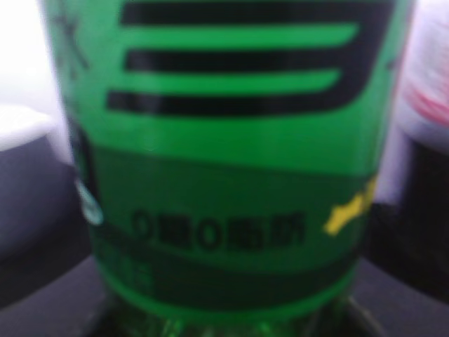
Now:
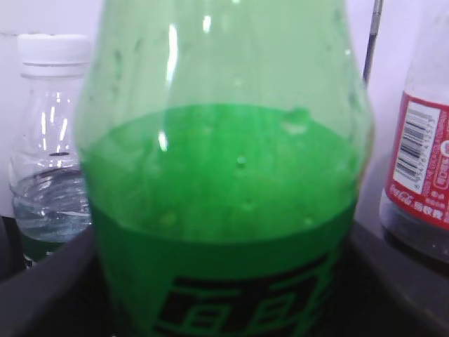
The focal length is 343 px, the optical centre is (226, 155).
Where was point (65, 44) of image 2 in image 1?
out of view
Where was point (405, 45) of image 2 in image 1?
out of view
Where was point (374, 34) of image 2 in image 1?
out of view
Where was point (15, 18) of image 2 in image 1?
out of view
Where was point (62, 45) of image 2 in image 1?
out of view
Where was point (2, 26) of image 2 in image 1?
out of view
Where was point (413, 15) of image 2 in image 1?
out of view
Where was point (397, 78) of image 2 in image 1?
out of view
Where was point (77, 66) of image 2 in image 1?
out of view
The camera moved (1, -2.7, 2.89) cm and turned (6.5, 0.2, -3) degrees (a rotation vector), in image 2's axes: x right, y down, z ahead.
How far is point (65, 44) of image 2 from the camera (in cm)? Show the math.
Match in image 1: out of view, so can't triangulate
Depth ≈ 14.7 cm
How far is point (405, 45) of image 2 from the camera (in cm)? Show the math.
Match in image 1: out of view, so can't triangulate
Depth ≈ 21.7 cm
